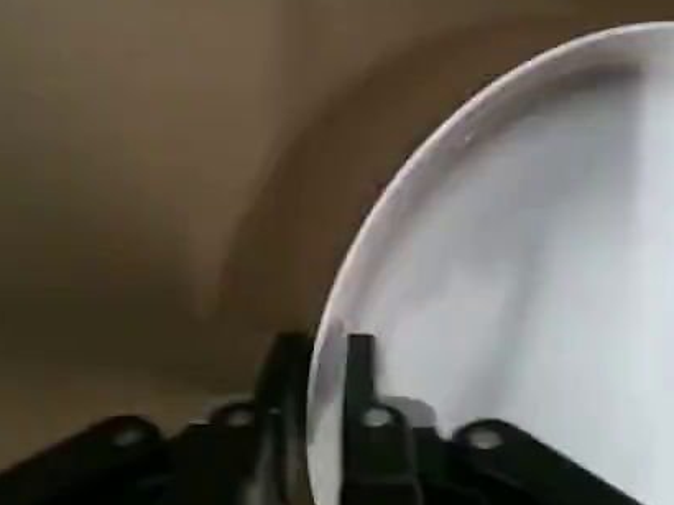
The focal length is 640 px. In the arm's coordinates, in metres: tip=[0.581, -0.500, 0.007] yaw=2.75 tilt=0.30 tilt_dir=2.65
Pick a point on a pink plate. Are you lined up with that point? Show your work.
Pink plate: at (605, 285)
Where the gripper would land: (323, 357)
Offset right in the image ≈ 0.084 m
Offset up in the image ≈ 0.011 m
Image right, in the arm's axes = (cos(yaw), sin(yaw)) = (cos(2.75), sin(2.75)) = (-0.924, 0.382)
Image up, in the arm's axes = (-sin(yaw), cos(yaw)) = (-0.382, -0.924)
Move = offset right * image right + offset up * image up = 0.084 * (-0.924, 0.382) + 0.011 * (-0.382, -0.924) = (-0.082, 0.022) m
New position = tip + move = (0.581, -0.500) + (-0.082, 0.022) = (0.499, -0.478) m
Distance to move = sqrt((-0.082)^2 + 0.022^2) = 0.085 m
Lined up (within 0.02 m)? 0.085 >= 0.02, so no
